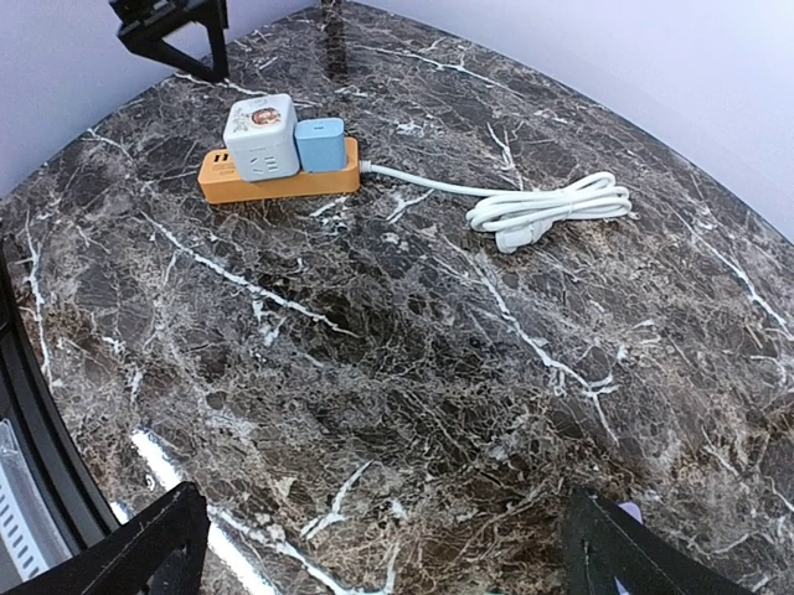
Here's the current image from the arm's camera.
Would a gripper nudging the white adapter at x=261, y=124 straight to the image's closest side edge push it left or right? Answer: left
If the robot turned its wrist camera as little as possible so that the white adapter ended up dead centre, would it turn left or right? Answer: left
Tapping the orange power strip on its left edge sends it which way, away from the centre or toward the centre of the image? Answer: toward the centre
